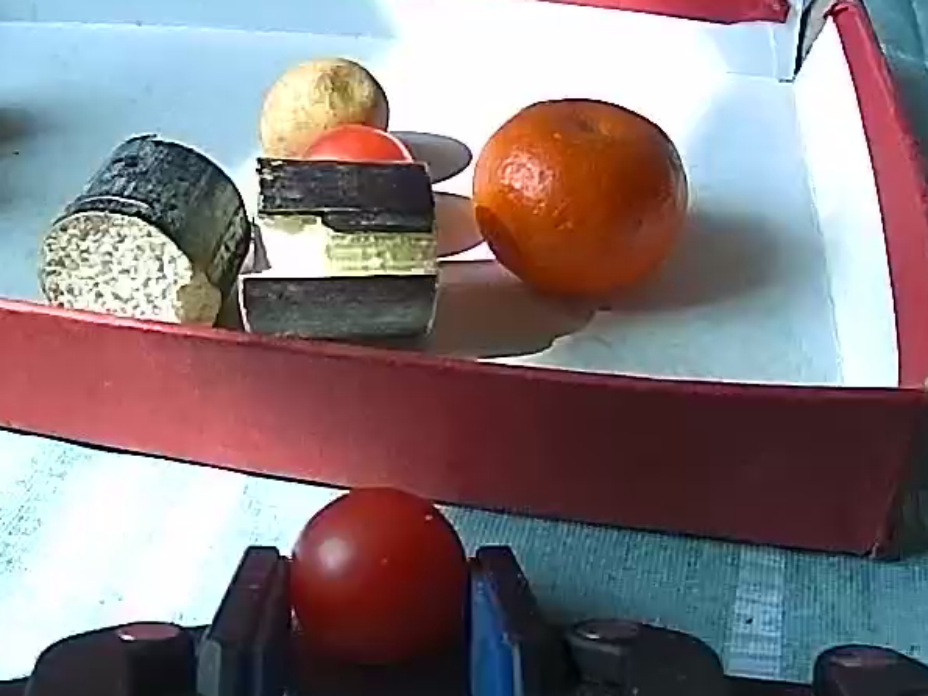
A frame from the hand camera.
(1) Ignore everything else; how wide is the orange?
Solution: 0.043m
(2) Next: the red cherry tomato @ x=373, y=564 or the shallow red-rimmed box, which is closer to the camera?
Solution: the red cherry tomato
(3) Work out how far the tan round fruit @ x=312, y=99 is from the camera's viewpoint.
Solution: 0.262m
